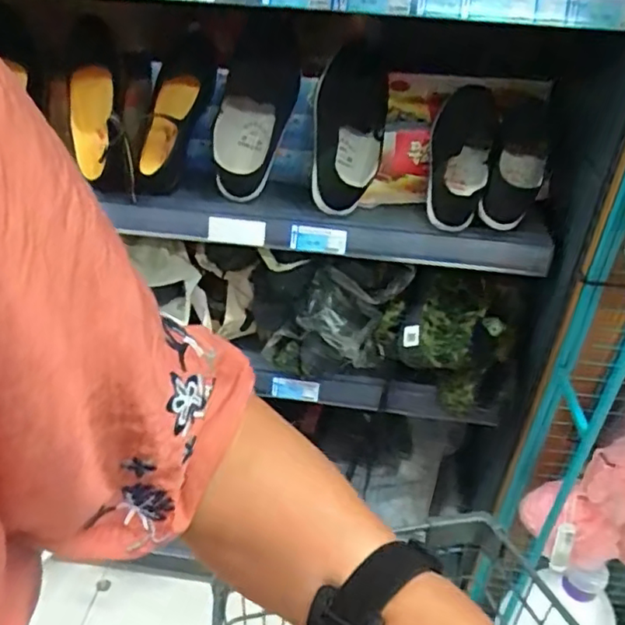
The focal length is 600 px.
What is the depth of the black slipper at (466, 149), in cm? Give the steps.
Edge pixels: (474, 85), (448, 231)
True size across the line of sight ≈ 22.5 cm
Size in pixels = √((474 - 448)² + (231 - 85)²) = 148 px
Distance from the camera = focal length · true size / size in pixels = 600 · 22.5 / 148 = 91.2 cm
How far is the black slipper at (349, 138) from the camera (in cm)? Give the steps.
Edge pixels: (357, 40), (339, 216)
True size across the line of sight ≈ 28.0 cm
Size in pixels = √((357 - 339)² + (216 - 40)²) = 177 px
Distance from the camera = focal length · true size / size in pixels = 600 · 28.0 / 177 = 94.9 cm
